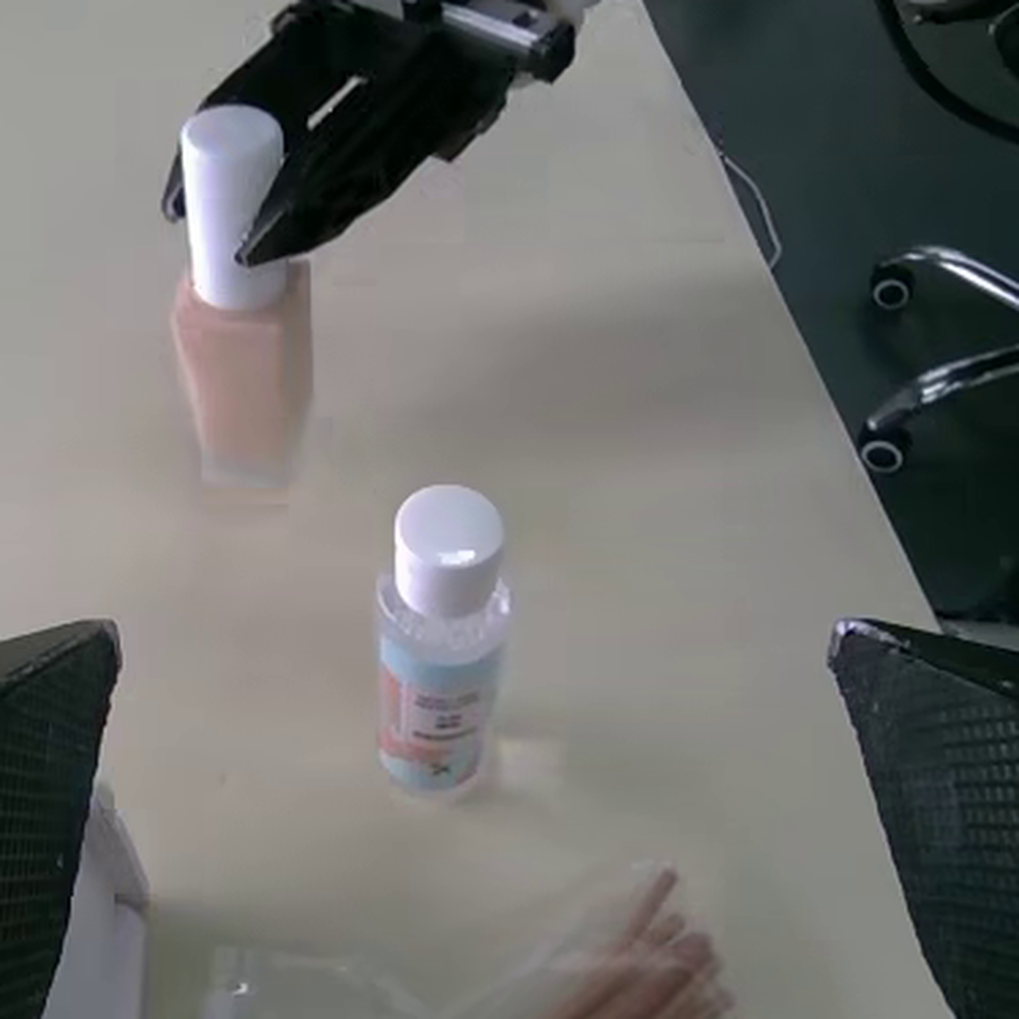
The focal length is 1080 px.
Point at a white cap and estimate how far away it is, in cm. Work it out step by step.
Pixel: (450, 549)
Edge pixels: (449, 486), (449, 617)
Size in the image = 617 - 486 = 131 px
Real size: about 2.7 cm
Distance from the camera = focal length * real size / size in the image = 1080 * 2.7 / 131 = 22.3 cm
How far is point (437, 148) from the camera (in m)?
0.274
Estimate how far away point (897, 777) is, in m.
0.087
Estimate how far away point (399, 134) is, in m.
0.263
